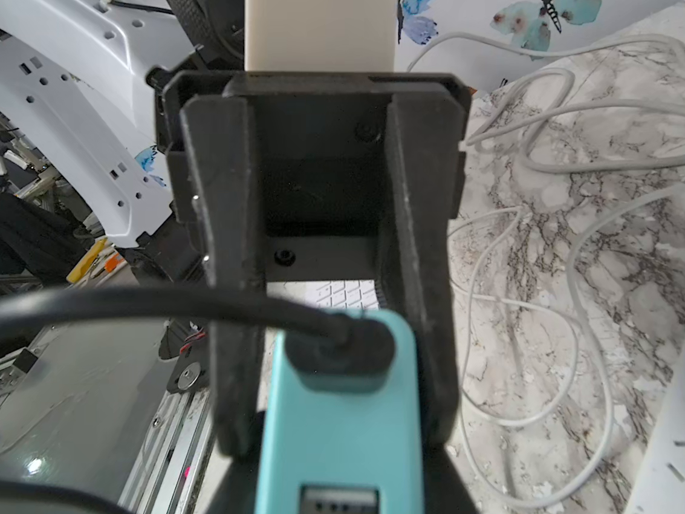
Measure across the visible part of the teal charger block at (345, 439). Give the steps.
True size ≈ 2.7 cm
Edges: (262, 439), (421, 439)
Size in the image = 421 − 262 = 159 px
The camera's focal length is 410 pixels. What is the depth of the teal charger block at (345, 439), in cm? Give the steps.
Distance from the camera = focal length × true size / size in the image = 410 × 2.7 / 159 = 7.0 cm
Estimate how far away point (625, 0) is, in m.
0.562
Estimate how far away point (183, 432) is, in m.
0.406
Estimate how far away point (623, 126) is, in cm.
39.6
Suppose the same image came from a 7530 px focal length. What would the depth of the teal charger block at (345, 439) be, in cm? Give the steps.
Distance from the camera = focal length × true size / size in the image = 7530 × 2.7 / 159 = 127.9 cm
